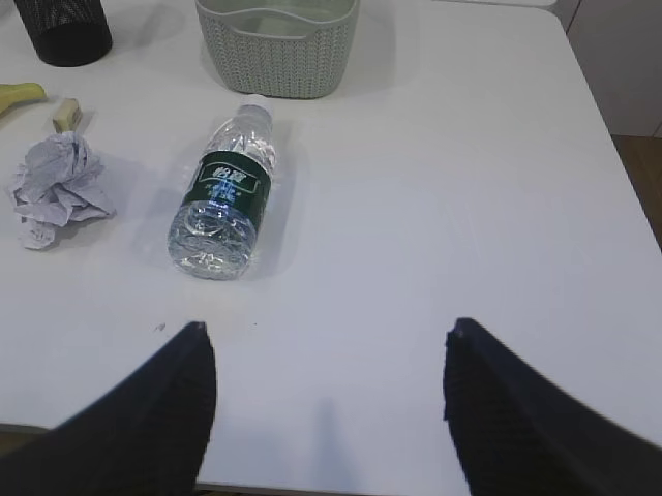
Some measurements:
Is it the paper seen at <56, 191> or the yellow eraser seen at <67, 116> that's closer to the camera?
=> paper
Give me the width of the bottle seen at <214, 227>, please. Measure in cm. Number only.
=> 6
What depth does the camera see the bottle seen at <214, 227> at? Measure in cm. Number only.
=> 35
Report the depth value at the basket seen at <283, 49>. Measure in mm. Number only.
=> 468
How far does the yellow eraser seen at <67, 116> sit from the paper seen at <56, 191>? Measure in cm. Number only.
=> 12
